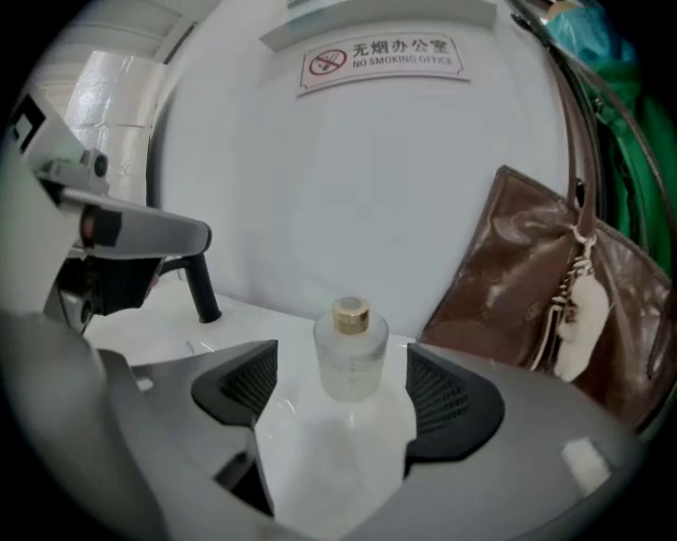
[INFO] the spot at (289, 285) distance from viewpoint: 268 mm
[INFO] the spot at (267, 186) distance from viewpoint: 233 mm
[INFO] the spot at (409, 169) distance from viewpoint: 164 mm
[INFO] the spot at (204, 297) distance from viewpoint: 222 mm
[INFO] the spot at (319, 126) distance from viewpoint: 181 mm
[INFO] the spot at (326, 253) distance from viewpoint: 229 mm
